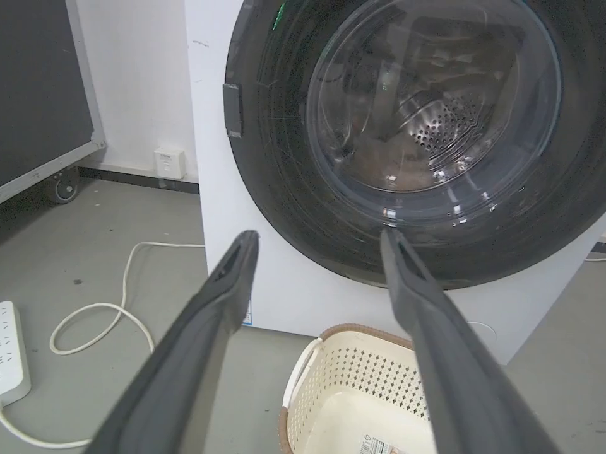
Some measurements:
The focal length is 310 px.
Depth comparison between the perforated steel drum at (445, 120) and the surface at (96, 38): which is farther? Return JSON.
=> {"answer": "surface at (96, 38)"}
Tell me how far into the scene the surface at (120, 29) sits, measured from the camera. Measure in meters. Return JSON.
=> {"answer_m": 0.898}
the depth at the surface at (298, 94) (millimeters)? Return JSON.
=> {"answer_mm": 386}
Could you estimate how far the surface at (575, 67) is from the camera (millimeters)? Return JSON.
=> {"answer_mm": 295}
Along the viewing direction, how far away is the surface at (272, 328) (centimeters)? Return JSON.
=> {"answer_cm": 64.1}
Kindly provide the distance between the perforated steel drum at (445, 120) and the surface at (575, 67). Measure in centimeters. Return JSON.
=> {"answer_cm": 14.8}
